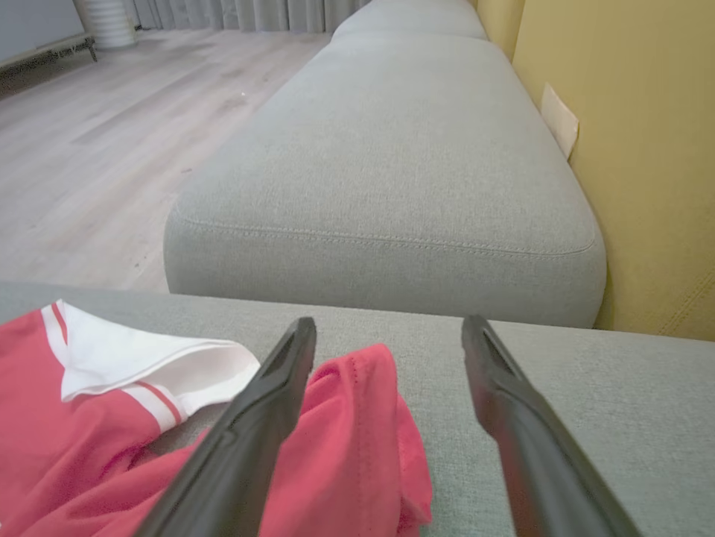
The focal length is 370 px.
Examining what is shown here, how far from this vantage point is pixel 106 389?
197 mm

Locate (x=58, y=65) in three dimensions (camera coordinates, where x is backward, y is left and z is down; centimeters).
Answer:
(-244.3, 187.4, -127.3)

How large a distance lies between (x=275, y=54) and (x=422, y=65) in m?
2.066

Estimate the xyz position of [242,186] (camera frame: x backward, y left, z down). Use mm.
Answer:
(-471, 141, -100)

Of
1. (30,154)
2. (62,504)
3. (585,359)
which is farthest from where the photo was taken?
(30,154)

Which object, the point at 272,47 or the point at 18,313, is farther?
the point at 272,47

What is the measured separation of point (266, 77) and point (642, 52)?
2049 mm

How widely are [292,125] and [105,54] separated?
9.351 feet

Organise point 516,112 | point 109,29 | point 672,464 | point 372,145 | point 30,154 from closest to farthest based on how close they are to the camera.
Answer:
1. point 672,464
2. point 372,145
3. point 516,112
4. point 30,154
5. point 109,29

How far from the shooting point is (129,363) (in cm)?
22.1

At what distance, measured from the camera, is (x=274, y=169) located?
1.593ft

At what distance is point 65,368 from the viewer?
0.222 meters

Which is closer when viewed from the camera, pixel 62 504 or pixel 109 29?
pixel 62 504

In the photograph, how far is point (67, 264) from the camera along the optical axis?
929 millimetres

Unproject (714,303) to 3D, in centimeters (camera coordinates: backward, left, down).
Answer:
(-32.3, -34.7, 3.2)

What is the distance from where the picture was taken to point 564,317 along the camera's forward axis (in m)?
0.415

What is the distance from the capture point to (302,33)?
121.60 inches

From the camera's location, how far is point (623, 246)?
424 millimetres

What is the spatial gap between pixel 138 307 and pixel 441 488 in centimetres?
25.7

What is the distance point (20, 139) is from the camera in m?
1.528

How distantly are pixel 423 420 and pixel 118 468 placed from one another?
15.3 centimetres

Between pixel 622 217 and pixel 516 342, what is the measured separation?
300mm
